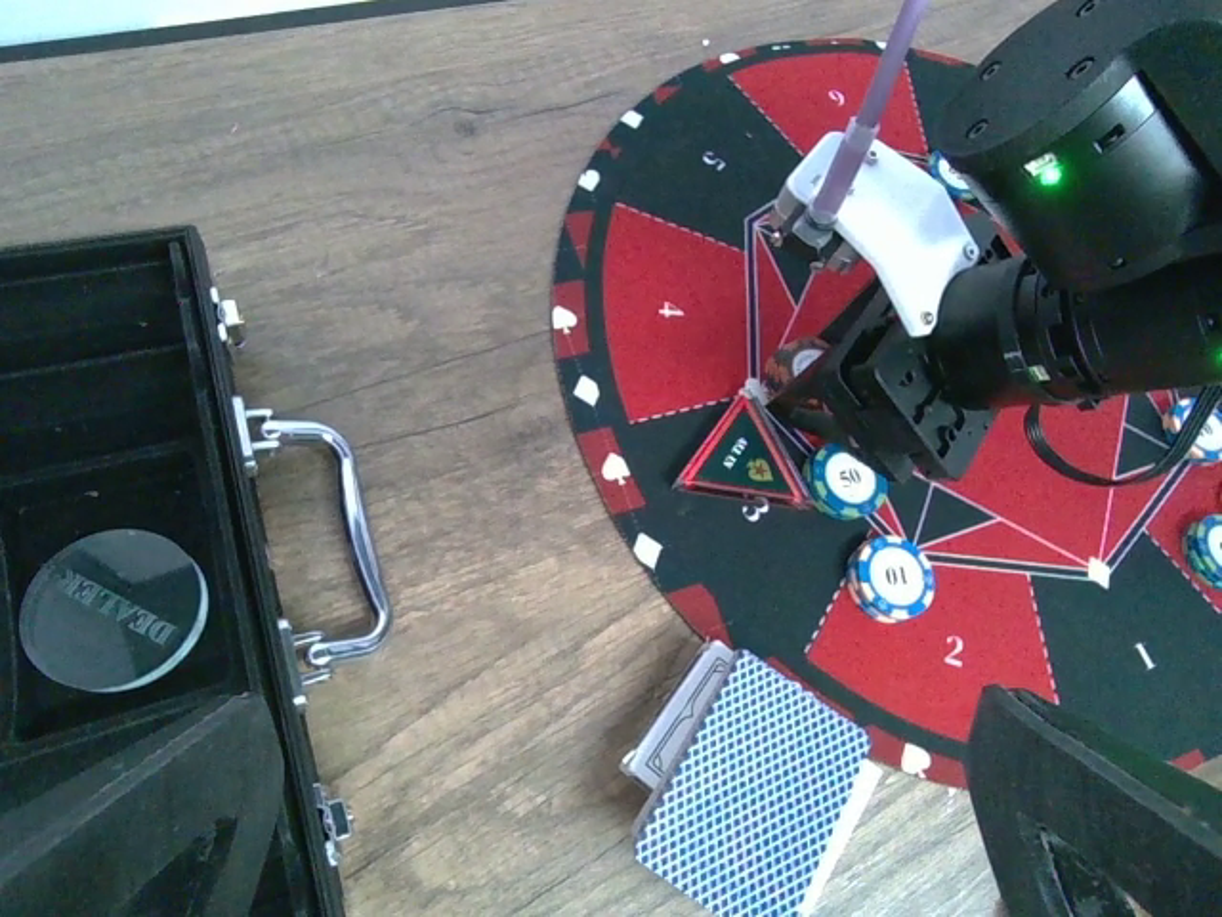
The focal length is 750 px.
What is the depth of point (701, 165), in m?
0.442
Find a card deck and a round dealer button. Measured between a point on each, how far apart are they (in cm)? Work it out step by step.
Card deck: at (749, 791), depth ≈ 27.8 cm
Round dealer button: at (111, 608), depth ≈ 27.9 cm
Gap across the image ≈ 24.9 cm
Depth gap = 27.9 - 27.8 = 0.1 cm
Straight-line distance = sqrt(gap across the image^2 + depth gap^2) = sqrt(24.9^2 + 0.1^2) = 24.9 cm
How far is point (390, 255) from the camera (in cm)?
37.7
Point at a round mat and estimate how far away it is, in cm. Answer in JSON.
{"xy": [659, 316], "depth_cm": 39.5}
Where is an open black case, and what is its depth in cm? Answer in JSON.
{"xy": [115, 363], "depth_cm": 30.3}
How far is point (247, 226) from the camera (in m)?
0.366
